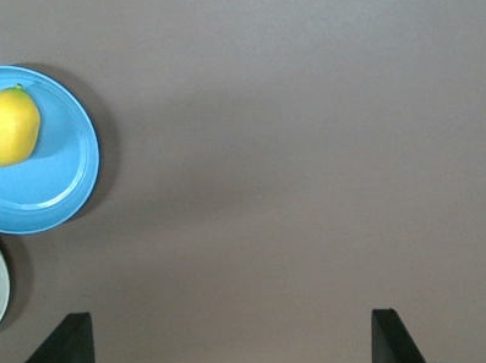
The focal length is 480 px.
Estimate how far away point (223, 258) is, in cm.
60.0
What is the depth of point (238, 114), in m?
0.563
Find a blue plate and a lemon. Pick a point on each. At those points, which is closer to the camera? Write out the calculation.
Blue plate: pixel (34, 194), depth ≈ 56.8 cm
Lemon: pixel (7, 124), depth ≈ 49.4 cm
Depths: 49.4 < 56.8
Closer to the camera: lemon
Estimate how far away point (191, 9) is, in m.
0.537
